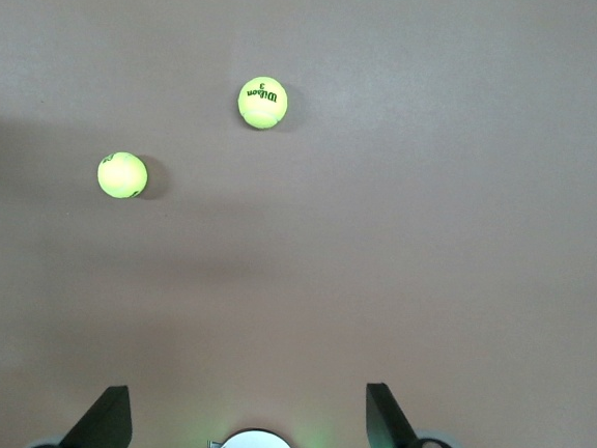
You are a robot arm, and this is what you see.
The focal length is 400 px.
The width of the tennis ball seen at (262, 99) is 6.5 cm.
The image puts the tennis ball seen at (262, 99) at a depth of 53.4 cm.
